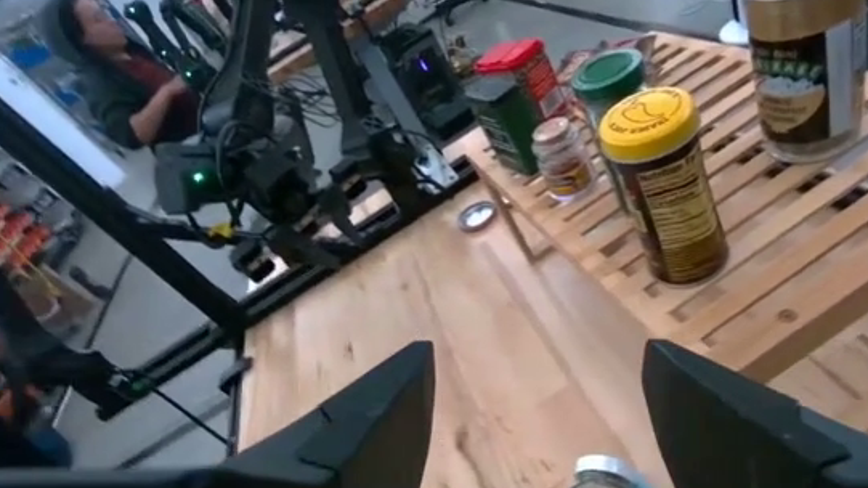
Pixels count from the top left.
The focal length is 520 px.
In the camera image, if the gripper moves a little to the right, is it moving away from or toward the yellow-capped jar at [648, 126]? Toward.
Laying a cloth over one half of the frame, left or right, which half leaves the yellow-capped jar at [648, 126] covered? Right.
